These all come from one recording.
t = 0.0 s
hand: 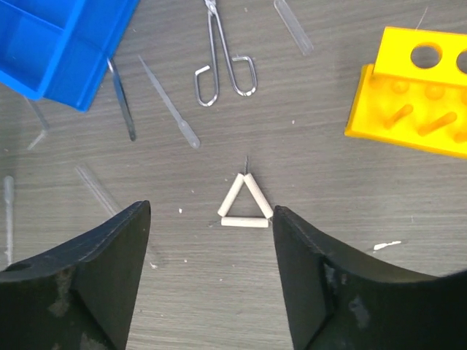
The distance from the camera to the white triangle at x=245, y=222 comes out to 0.37 m.
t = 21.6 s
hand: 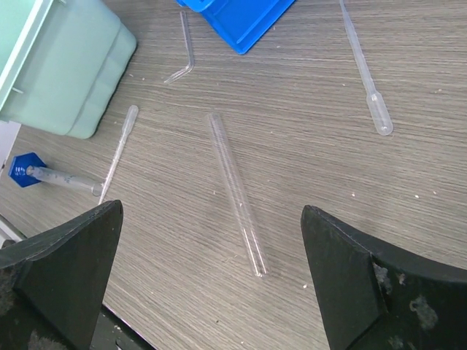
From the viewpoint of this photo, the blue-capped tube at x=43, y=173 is 0.45 m away.
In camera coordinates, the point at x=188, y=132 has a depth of 0.37 m.
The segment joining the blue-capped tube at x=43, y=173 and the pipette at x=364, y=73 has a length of 0.44 m.
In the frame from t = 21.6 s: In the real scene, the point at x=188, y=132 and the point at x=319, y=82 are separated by 0.15 m, point to point.
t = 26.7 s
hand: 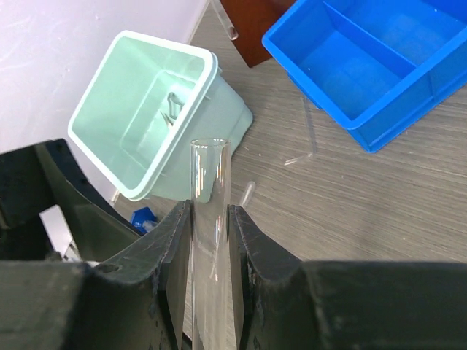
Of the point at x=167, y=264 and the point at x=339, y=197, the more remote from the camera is the point at x=339, y=197.
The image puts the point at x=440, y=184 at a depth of 0.34 m.
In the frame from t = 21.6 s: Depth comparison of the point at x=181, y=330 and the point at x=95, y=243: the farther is the point at x=181, y=330.
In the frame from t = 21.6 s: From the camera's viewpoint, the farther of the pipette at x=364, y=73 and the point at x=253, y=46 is the point at x=253, y=46.
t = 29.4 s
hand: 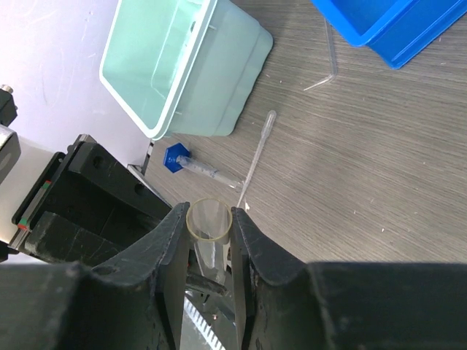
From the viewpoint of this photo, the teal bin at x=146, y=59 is 0.62 m away.
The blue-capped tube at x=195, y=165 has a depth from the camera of 0.56 m.
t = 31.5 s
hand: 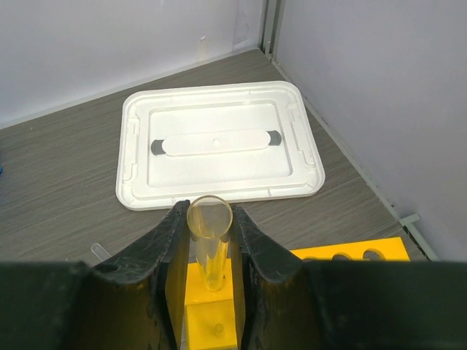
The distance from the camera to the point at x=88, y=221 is 0.42 m.
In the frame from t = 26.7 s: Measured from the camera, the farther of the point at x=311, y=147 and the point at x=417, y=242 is the point at x=311, y=147.
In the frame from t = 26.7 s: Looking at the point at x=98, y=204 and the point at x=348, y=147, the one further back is the point at x=348, y=147.
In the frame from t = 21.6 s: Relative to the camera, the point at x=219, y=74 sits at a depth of 0.37 m.
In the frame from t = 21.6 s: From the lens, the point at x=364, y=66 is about 0.28 m away.
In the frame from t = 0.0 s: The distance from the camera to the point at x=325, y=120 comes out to 0.36 m.
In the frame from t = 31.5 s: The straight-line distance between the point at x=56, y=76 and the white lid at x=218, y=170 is 0.32 m.
